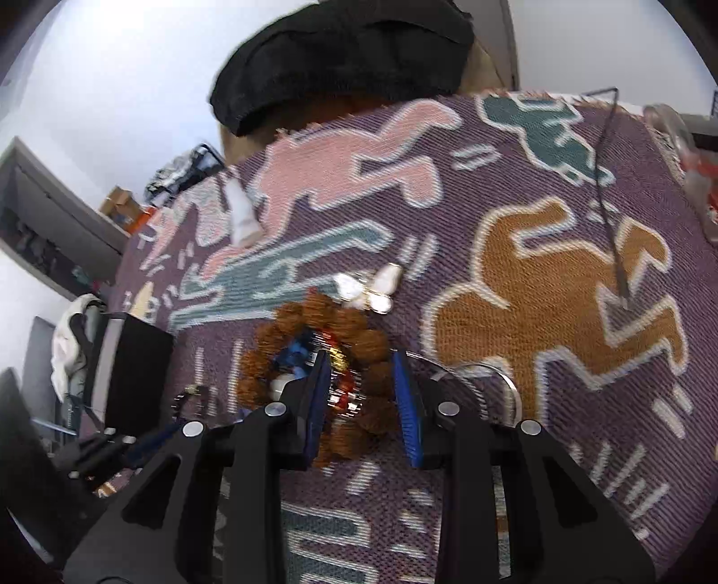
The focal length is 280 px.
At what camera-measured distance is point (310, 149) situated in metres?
0.253

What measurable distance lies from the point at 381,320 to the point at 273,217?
5.96 inches

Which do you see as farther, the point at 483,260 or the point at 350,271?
the point at 350,271

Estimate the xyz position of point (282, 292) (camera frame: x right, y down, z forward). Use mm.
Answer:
(-56, 3, 195)

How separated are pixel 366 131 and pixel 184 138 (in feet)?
6.057

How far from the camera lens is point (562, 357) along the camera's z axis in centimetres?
11.0

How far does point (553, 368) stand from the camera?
4.31 inches

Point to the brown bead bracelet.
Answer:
(360, 347)

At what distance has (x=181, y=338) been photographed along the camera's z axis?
22.0 cm

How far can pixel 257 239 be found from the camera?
234 millimetres

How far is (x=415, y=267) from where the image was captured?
0.541ft

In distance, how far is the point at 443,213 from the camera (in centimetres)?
17.6

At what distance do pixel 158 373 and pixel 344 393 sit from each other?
0.194 metres

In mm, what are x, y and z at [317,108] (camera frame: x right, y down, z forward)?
(-72, -305, 397)

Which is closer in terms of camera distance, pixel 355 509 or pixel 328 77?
pixel 355 509

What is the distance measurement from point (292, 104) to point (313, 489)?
49.7 cm

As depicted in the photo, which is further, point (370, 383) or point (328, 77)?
point (328, 77)

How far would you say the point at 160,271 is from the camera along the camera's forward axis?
0.298m
